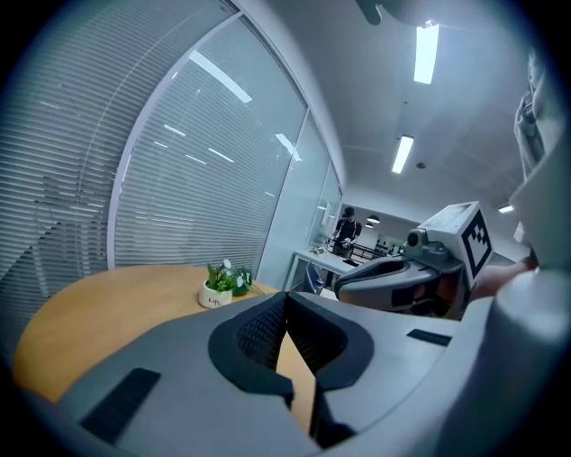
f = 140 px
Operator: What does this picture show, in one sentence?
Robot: It shows a gripper's view of an indoor room with a wooden table, glass partitions and ceiling lights.
Operator: As seen in the photo, which lies farther from the camera: the pot at (x=215, y=295) or the point at (x=346, y=191)?
Robot: point at (x=346, y=191)
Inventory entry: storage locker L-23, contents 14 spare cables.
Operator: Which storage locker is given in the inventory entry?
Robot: Locker L-23
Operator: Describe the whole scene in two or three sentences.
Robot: A fisheye view from a gripper looks across a wooden table in a bright office-like room. Glass partitions with closed blinds run along the left, and a second handheld device with a black-and-white square marker is on the right. In the background, a person in dark clothing is near a white table.
Operator: What's the distance between the pot at (x=215, y=295) and the point at (x=389, y=236), in m? Leave out the unit.
Robot: 5.74
Operator: What's the range from the camera to the point at (x=194, y=193), in m? Leave out the unit.
Robot: 0.65
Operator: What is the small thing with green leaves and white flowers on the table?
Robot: It is a small potted plant.
Operator: What is the depth value of the point at (x=231, y=161), in m? Leave out the unit.
Robot: 0.78
